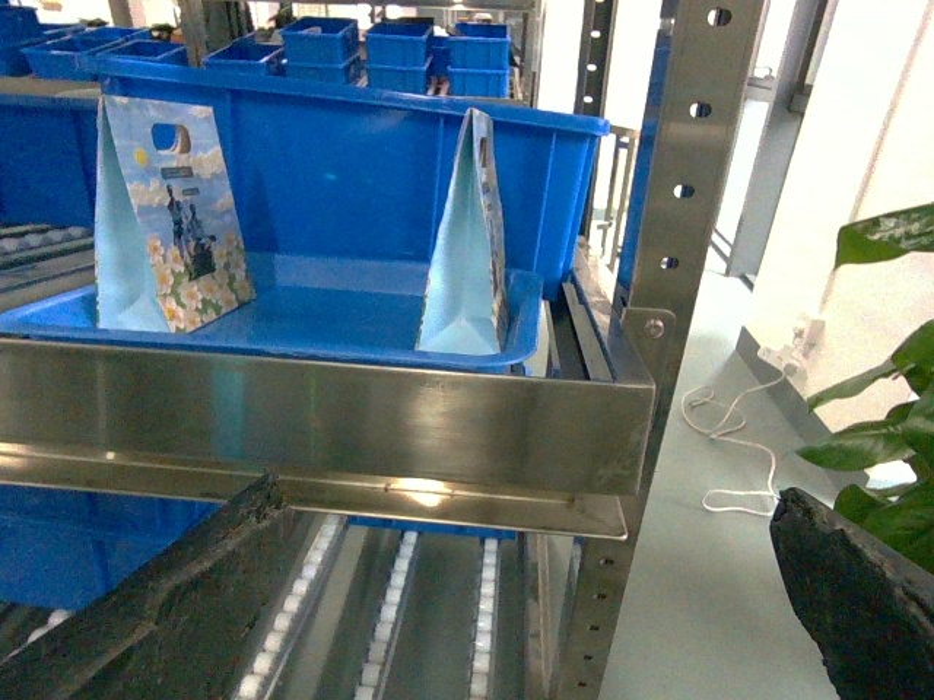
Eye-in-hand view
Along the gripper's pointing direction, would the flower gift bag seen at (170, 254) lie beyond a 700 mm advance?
nope
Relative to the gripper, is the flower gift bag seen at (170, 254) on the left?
yep
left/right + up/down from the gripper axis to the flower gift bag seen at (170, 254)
223 mm to the left, 64 mm down
